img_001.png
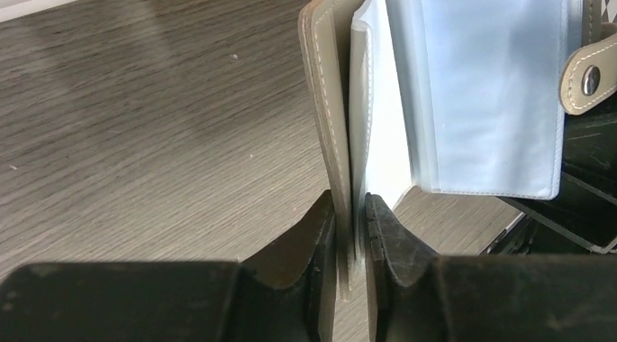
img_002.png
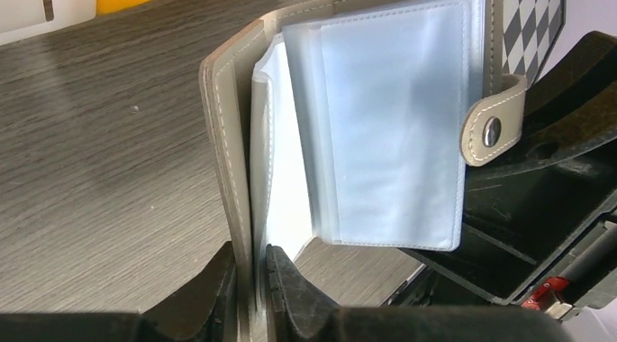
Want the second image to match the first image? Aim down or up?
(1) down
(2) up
(1)
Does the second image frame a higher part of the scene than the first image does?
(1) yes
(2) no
(1)
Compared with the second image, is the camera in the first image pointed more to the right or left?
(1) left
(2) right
(1)
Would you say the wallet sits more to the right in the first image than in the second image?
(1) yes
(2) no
(1)
